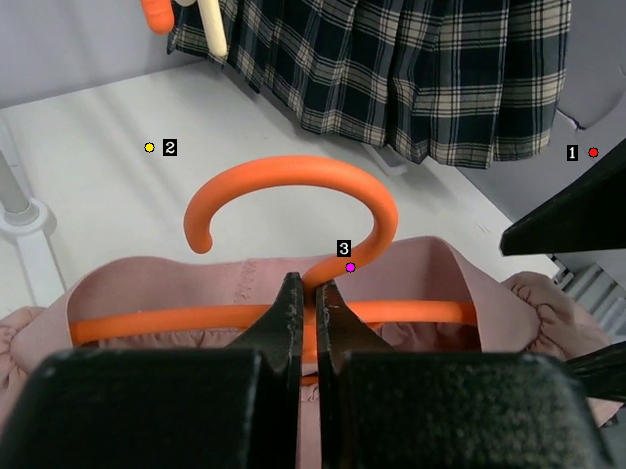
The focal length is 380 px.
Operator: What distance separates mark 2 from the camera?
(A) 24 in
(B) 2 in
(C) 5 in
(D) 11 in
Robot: A
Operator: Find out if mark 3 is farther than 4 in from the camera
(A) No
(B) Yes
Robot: B
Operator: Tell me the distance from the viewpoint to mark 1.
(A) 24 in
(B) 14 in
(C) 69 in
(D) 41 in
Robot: A
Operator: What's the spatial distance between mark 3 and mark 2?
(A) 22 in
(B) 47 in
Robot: A
